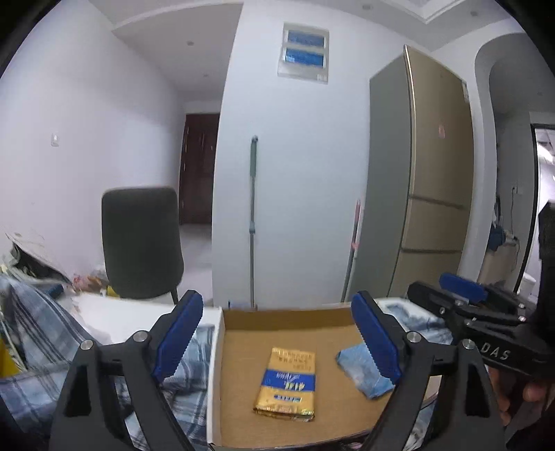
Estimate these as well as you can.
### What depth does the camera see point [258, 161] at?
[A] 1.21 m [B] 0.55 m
A

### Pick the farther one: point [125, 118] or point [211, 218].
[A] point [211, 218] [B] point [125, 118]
A

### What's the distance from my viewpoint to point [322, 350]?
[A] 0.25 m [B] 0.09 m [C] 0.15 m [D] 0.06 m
A

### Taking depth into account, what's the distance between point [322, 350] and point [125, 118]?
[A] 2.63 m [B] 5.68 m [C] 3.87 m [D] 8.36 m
A

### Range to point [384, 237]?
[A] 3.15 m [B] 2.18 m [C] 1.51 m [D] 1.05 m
D

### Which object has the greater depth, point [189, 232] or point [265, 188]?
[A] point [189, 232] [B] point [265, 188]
A

